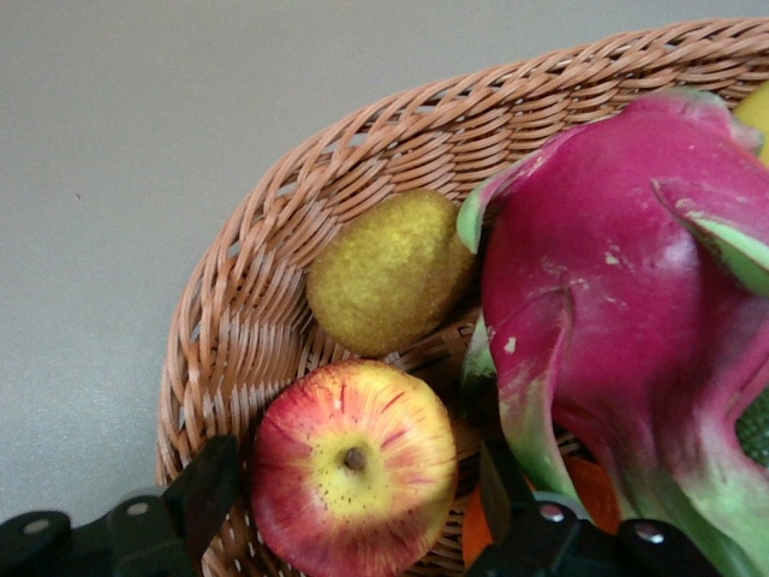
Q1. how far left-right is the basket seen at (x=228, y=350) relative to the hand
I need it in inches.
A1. It comes to 1.7 in left.

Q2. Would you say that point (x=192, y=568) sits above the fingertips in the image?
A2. No.

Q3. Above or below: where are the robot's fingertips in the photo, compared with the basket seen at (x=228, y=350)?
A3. The robot's fingertips appear below the basket seen at (x=228, y=350) in the photo.

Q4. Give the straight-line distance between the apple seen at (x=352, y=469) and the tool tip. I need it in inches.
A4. I'd put it at 1.0 in.

